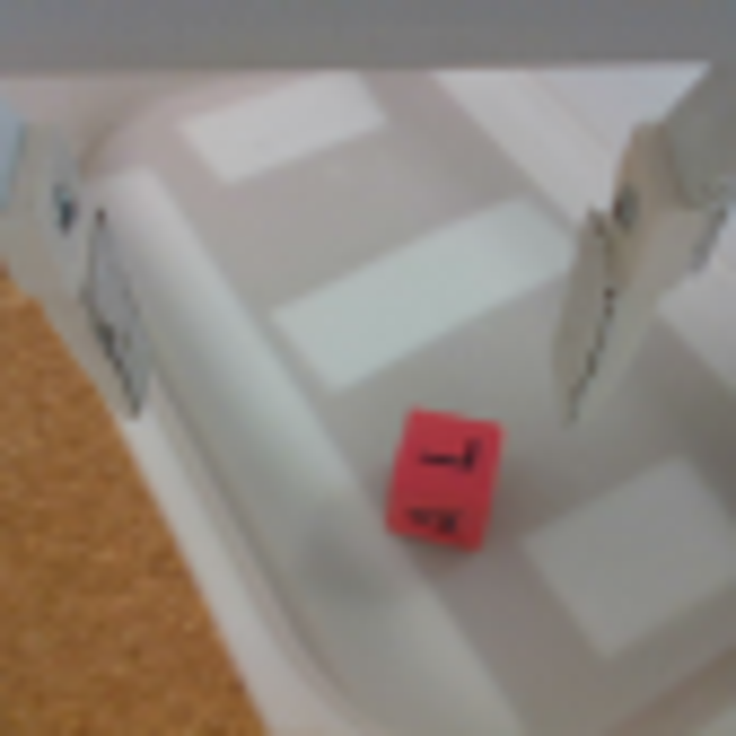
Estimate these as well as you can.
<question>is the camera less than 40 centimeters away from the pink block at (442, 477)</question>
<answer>yes</answer>
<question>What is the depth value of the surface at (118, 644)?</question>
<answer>32.1 centimeters</answer>
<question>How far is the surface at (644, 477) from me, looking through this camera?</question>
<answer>36.1 centimeters</answer>
